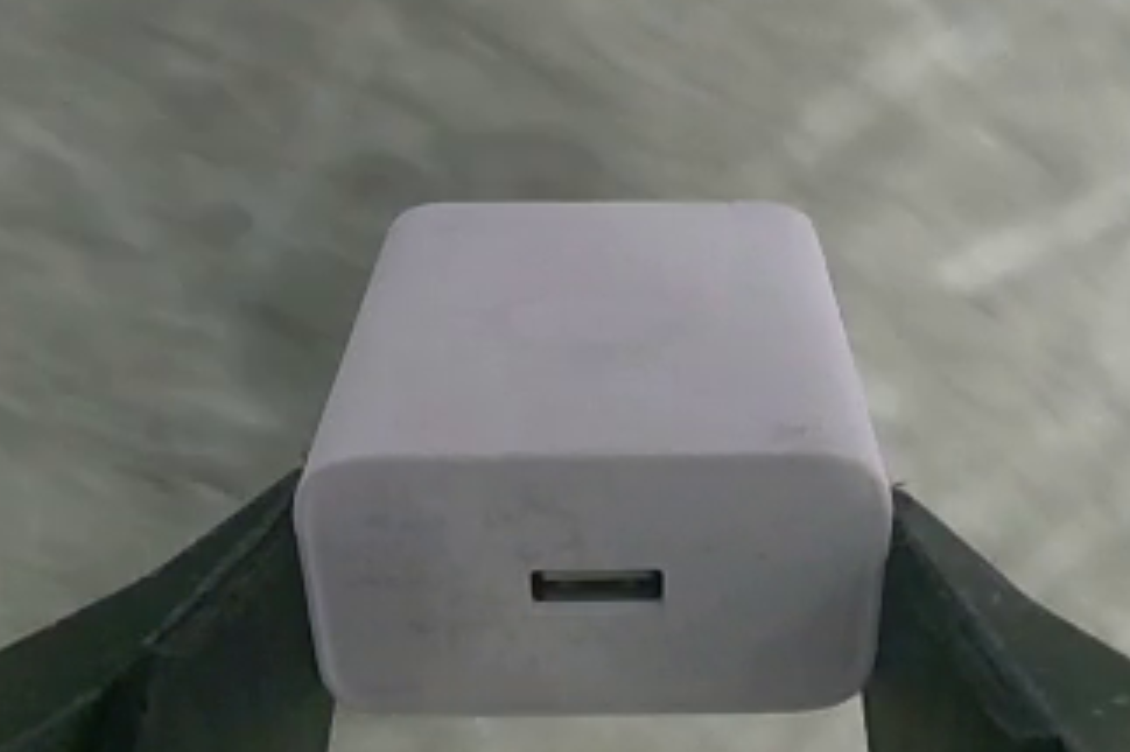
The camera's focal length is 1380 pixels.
Query: depth from camera for the white adapter at (596, 487)
Result: 4.7 inches
Query: How wide must the gripper open to fit around the white adapter at (596, 487)?
Result: 1.9 inches
